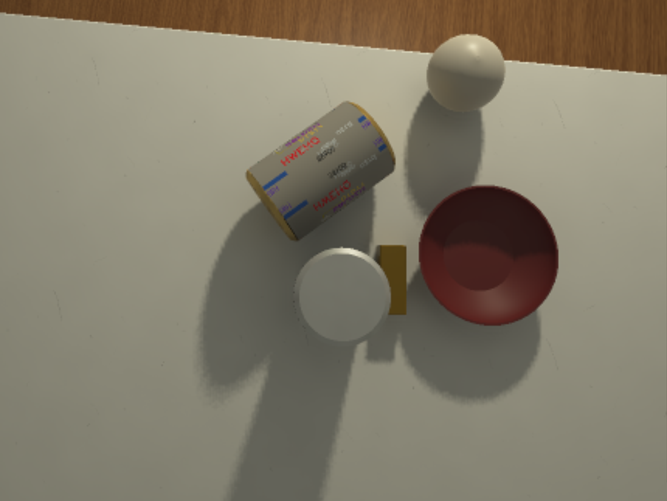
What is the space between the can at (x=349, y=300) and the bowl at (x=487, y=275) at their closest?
4.4cm
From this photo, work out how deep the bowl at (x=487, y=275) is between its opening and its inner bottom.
2.5cm
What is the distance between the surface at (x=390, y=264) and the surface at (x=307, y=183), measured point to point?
10.8cm
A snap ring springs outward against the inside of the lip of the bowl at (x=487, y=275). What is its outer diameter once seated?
11.5cm
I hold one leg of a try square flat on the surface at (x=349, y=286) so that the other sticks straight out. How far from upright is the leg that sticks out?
0°
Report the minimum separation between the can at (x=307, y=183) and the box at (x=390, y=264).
4.5cm
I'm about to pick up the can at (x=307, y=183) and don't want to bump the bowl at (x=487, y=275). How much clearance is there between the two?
4.7cm
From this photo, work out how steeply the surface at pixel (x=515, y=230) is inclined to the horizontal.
34°
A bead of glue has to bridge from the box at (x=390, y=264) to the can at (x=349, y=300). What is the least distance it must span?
0.7cm
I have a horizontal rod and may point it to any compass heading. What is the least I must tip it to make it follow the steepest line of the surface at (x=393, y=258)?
0°
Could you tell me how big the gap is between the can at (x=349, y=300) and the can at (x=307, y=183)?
2.0cm
